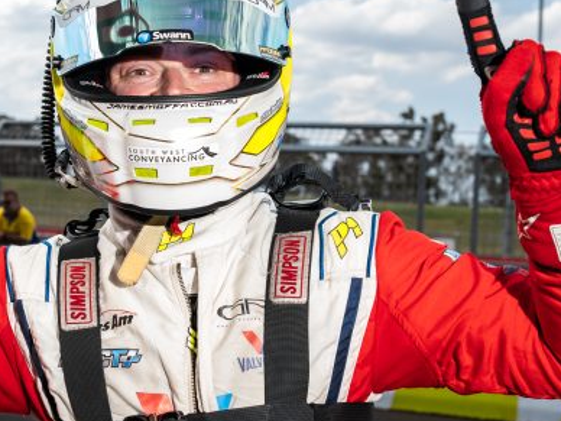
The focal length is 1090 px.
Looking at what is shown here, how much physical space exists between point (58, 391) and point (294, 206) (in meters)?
0.51

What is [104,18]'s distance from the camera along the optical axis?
1.84m

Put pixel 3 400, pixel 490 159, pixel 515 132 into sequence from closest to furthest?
pixel 515 132 → pixel 3 400 → pixel 490 159

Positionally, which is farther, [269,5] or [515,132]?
[269,5]

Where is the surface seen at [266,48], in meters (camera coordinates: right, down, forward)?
(-0.03, -0.28, 1.90)

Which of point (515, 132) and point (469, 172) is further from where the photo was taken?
point (469, 172)

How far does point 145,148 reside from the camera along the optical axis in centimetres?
175

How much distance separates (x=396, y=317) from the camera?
173cm

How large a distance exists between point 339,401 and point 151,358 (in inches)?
12.1

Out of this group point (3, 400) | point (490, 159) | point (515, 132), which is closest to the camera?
point (515, 132)

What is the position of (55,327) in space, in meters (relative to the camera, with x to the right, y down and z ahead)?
(-0.37, 0.19, 1.74)

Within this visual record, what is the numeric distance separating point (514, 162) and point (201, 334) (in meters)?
0.53

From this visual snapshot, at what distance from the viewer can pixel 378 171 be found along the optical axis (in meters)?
10.0

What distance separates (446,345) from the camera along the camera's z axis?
173 cm

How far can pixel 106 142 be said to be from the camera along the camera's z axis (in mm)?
1788

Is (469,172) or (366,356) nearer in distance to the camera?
(366,356)

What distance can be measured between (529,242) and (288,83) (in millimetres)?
579

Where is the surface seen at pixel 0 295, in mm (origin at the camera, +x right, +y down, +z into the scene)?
(-469, 142, 1792)

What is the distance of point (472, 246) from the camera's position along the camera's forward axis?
9.69 metres

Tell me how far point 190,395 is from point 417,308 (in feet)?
1.25

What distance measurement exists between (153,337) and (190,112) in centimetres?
37

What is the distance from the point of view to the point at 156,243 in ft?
5.72

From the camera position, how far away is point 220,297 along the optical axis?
1740mm
